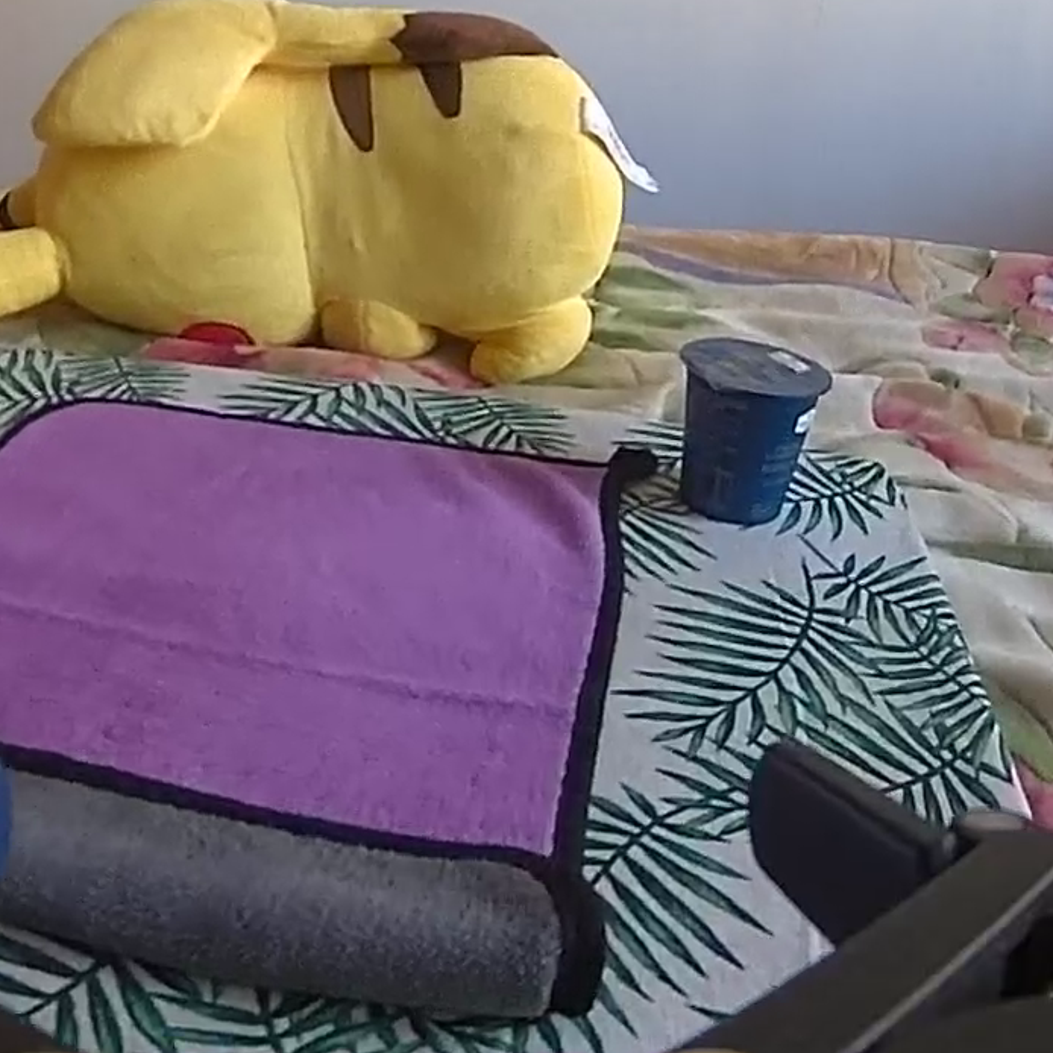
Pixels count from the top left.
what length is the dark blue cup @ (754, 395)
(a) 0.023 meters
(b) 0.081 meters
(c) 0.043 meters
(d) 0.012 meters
b
